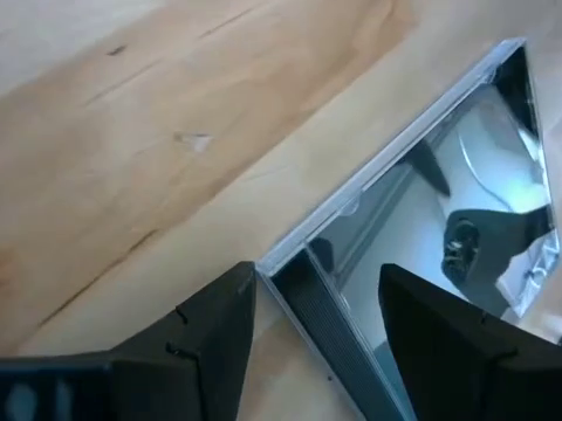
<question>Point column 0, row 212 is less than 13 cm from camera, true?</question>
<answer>Yes.</answer>
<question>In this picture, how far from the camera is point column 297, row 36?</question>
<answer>11.6 cm.</answer>
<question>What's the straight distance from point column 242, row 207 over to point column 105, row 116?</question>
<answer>4.5 cm.</answer>
